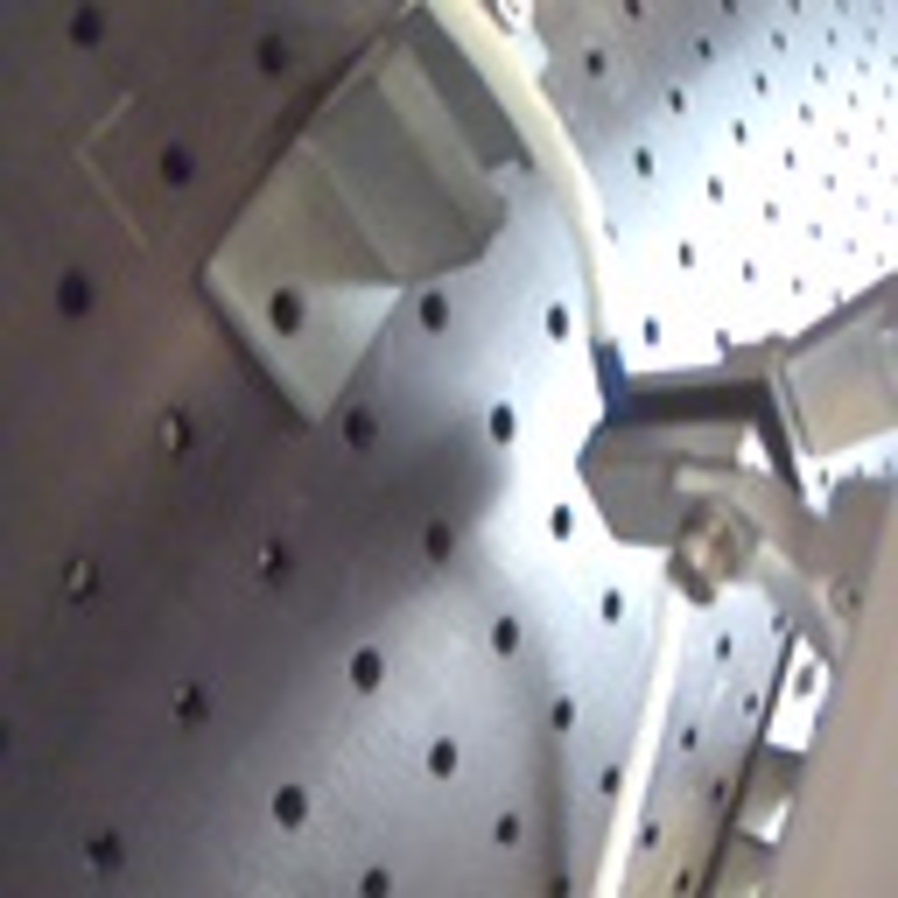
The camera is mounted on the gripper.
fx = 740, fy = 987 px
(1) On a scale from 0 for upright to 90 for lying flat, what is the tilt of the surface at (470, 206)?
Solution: 89 deg
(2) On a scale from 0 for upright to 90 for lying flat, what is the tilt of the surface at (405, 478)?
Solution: 90 deg
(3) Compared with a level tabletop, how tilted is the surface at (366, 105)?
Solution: 88 deg
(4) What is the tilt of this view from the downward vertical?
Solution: 36 deg
